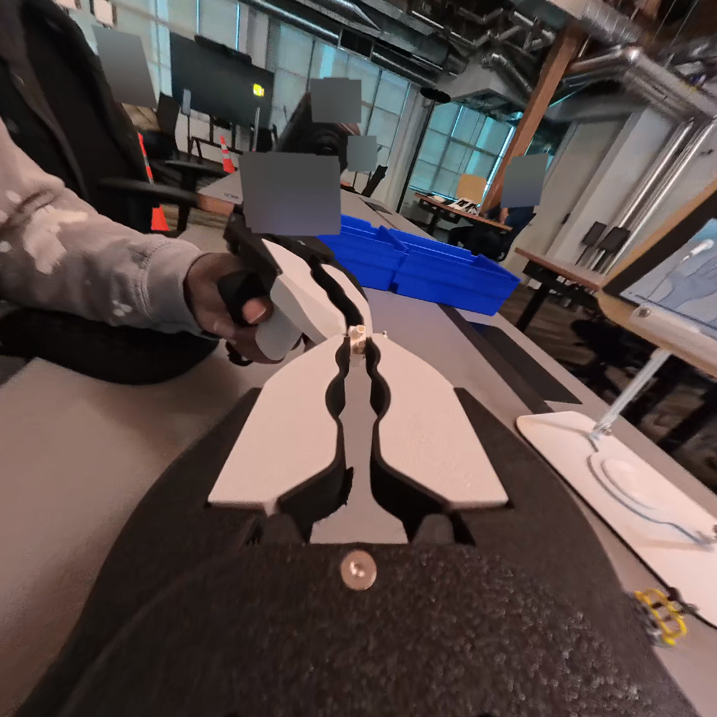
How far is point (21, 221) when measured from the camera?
273 mm

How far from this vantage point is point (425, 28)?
4.374 meters

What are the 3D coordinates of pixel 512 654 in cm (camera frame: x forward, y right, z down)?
(4.1, 2.1, 4.0)

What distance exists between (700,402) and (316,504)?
4.237 metres

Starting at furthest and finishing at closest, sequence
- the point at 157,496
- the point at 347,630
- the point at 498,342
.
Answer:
the point at 498,342, the point at 157,496, the point at 347,630

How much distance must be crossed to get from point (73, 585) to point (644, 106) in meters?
5.928

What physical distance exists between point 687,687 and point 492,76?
21.004ft

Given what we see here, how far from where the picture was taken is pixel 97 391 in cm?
25.1

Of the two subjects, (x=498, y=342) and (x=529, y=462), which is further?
(x=498, y=342)

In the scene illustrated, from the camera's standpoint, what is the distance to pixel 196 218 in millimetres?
1402

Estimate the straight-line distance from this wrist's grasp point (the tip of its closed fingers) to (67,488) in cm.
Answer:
20.7

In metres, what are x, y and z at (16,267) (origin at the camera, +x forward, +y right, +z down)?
(0.273, -0.311, -0.082)

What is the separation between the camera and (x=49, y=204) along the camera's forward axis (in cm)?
28.8

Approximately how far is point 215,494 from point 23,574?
18.2 cm

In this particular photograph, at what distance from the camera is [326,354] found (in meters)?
0.112

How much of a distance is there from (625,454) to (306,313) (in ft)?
1.524

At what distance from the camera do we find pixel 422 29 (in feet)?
14.484

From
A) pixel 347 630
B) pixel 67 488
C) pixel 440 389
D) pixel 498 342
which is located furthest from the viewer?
pixel 498 342

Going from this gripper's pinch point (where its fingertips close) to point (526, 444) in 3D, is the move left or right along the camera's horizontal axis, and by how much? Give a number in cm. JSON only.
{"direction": "right", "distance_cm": 20.1}

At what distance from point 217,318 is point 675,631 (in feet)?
1.335

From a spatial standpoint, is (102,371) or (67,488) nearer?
(67,488)

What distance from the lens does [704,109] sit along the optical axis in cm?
328.1

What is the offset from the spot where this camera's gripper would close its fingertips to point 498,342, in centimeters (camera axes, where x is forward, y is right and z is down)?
(46.8, 28.5, -2.5)

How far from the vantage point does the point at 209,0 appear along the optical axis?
4.804 m

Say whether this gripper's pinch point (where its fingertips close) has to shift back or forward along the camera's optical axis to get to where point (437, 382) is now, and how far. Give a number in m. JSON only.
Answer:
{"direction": "back", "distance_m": 0.047}

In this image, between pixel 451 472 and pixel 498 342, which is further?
pixel 498 342

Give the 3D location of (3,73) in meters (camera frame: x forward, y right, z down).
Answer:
(0.594, -0.701, -0.563)
